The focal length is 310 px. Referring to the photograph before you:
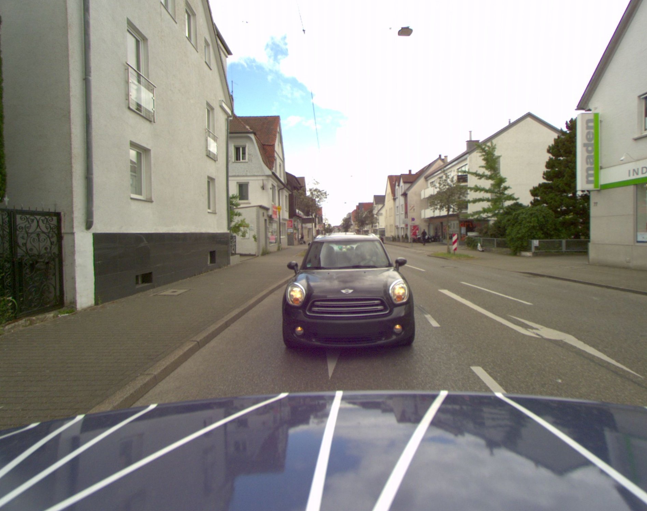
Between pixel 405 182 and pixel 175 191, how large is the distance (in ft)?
136

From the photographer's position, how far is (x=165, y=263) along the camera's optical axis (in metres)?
9.19

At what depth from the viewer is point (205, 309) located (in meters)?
6.97

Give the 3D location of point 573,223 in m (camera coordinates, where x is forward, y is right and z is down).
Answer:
(16.45, 13.99, -1.77)

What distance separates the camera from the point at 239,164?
2339cm

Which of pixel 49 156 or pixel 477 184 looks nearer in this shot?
pixel 49 156

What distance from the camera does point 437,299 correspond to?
758 centimetres

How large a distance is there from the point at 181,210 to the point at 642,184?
15682 mm

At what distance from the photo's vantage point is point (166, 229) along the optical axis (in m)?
9.24

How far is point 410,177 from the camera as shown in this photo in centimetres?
4677

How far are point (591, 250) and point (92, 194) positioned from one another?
16.9 meters

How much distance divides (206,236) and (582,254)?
760 inches

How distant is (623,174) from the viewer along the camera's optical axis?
10.7 m

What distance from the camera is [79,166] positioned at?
20.0 ft

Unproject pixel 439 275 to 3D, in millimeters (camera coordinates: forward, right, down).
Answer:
(12040, 4618, 754)

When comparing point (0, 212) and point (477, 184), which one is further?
point (477, 184)

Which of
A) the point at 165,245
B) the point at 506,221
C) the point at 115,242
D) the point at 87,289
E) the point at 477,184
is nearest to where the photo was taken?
the point at 87,289

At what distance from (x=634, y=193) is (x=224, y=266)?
53.0ft

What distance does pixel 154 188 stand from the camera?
8.61 metres

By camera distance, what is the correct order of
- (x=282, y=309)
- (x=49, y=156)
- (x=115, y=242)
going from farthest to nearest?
(x=115, y=242) > (x=49, y=156) > (x=282, y=309)

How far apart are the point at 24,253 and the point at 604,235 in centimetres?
1767

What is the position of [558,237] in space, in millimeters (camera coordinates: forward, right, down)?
(16970, 13494, -1050)

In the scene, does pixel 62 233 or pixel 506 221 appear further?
pixel 506 221
